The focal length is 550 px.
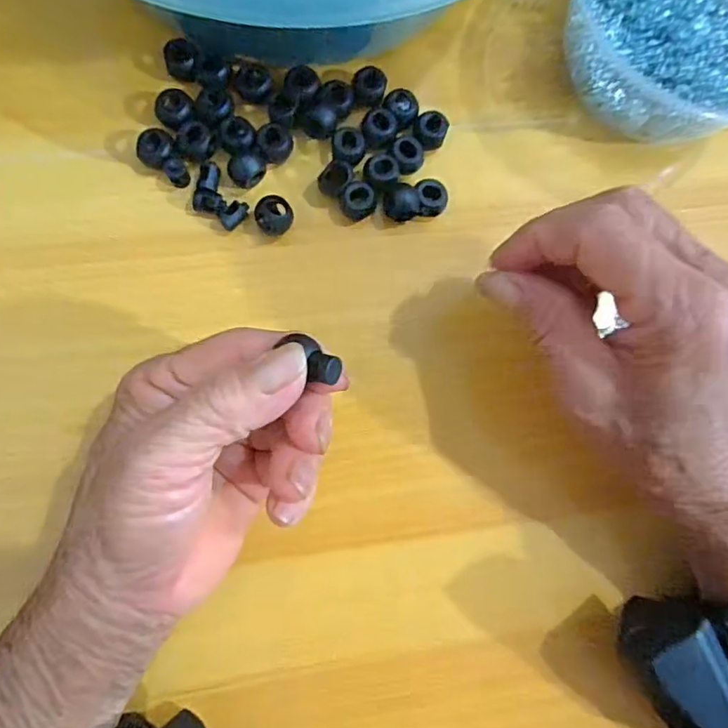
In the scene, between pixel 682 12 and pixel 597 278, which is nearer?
pixel 597 278

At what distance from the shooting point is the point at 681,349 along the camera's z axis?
17.1 centimetres

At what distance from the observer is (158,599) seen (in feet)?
0.624

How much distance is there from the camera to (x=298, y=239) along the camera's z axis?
10.60 inches

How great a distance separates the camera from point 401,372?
0.261 m

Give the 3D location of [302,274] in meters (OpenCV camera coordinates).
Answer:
(-0.030, -0.043, 0.268)

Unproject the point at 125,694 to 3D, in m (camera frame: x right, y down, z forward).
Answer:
(-0.089, 0.123, 0.207)

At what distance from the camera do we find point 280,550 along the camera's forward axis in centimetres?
24.5

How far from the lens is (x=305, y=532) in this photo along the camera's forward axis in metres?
0.247

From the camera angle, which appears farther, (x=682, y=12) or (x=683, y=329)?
(x=682, y=12)

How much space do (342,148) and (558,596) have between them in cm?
23.3

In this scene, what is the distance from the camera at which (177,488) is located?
0.561ft

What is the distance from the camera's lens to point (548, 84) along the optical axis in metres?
0.290

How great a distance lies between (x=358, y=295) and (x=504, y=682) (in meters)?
0.191

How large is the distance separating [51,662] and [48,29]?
10.97 inches

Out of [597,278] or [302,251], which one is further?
[302,251]

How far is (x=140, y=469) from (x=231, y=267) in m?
0.124

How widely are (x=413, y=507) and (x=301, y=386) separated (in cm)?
10.5

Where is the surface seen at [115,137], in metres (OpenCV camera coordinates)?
(-0.119, -0.108, 0.267)

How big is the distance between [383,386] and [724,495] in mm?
141

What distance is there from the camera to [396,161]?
264 millimetres
